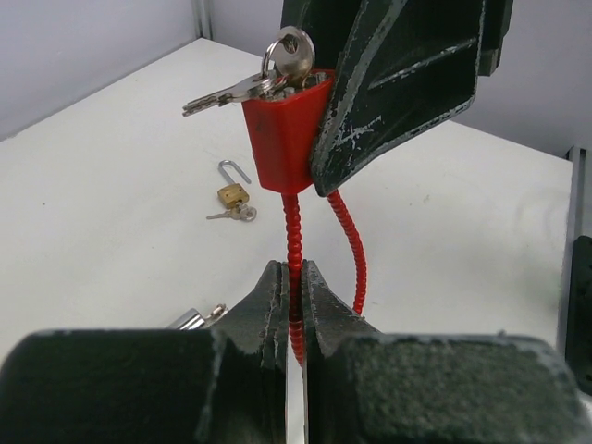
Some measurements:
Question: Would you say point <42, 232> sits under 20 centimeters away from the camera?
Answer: no

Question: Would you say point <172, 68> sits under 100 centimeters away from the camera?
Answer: yes

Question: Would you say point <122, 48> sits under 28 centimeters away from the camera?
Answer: no

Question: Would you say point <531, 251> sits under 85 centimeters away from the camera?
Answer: yes

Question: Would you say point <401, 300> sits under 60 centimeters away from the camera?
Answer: yes

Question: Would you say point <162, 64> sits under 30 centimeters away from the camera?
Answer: no

